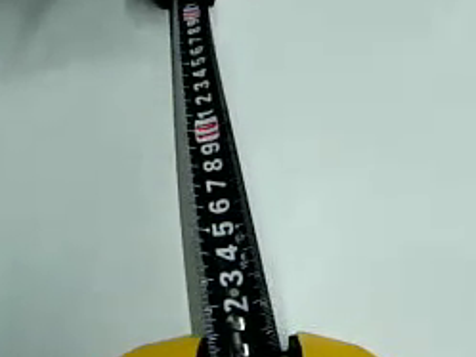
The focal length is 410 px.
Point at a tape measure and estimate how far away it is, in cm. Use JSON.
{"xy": [238, 314], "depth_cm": 12.1}
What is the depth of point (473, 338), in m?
0.135
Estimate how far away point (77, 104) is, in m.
0.200
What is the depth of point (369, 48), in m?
0.249
